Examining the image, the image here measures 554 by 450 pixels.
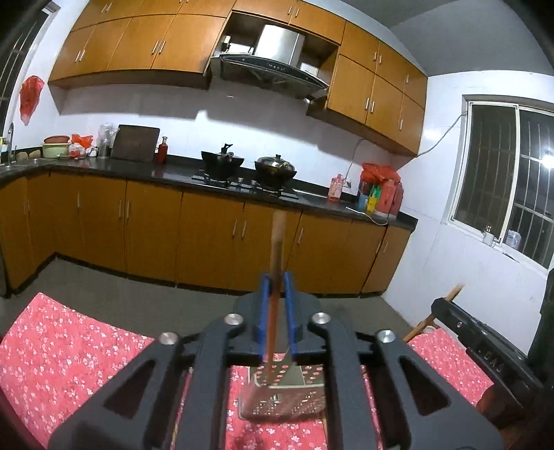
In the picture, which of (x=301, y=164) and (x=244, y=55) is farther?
(x=301, y=164)

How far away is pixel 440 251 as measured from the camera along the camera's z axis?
1.378 meters

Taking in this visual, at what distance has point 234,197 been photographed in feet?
4.034

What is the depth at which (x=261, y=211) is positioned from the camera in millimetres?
1300

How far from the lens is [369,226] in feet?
5.054

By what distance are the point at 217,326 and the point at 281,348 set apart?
120.6 centimetres

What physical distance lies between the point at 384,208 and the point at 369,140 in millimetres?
714

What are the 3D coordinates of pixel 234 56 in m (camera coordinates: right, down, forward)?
(-0.268, -1.087, 1.031)

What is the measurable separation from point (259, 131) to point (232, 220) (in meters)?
0.860

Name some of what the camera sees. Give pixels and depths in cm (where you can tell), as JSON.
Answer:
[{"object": "red floral tablecloth", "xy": [69, 339]}, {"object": "black counter", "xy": [172, 173]}, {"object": "perforated metal utensil holder", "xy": [283, 395], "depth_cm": 18.5}, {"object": "wooden chopstick", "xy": [278, 239]}]

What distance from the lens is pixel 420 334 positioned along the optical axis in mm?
501

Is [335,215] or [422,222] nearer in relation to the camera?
[335,215]

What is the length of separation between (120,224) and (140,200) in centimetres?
22.0

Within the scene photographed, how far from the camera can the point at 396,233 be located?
5.407ft

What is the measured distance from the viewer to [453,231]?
1.290 meters

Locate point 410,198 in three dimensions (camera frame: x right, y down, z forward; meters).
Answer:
(1.311, -0.264, 1.774)

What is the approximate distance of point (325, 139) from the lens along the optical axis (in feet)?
5.941

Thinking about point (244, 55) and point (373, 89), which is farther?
point (373, 89)
